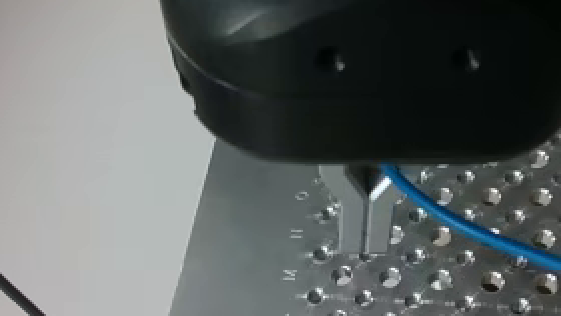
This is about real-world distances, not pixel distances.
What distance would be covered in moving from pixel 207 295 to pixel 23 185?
13.2 centimetres

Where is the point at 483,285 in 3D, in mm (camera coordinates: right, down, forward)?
(82, 51, 239)

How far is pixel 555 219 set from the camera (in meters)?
0.243

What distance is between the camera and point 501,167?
26.3 cm

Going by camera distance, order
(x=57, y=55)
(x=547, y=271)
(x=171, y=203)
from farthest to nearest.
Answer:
(x=57, y=55)
(x=171, y=203)
(x=547, y=271)

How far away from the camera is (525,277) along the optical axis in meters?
0.231

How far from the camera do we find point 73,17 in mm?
406

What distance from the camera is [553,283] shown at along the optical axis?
22.8 cm

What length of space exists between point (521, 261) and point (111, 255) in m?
0.184

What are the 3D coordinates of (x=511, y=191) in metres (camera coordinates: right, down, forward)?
(0.099, 0.014, 0.255)

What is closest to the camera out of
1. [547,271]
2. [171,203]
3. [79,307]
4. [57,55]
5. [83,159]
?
[547,271]

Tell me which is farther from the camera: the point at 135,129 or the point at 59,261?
the point at 135,129

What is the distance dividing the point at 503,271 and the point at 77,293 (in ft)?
0.617

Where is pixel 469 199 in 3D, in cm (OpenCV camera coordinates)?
(8.2, 1.8, 25.8)

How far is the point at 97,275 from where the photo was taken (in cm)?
28.5

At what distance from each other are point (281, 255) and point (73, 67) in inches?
7.55

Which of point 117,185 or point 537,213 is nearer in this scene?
point 537,213

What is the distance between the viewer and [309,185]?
0.924 feet

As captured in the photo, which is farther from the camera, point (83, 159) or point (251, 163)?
point (83, 159)

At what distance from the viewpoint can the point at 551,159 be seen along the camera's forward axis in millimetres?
260

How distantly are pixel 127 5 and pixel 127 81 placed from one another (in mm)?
69

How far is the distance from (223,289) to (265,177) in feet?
0.194

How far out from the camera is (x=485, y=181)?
0.261 metres
